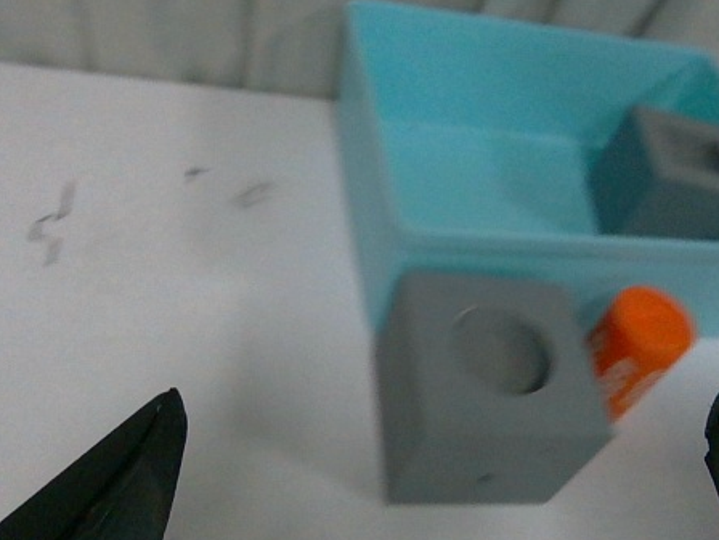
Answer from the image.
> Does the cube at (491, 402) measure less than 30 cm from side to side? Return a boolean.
True
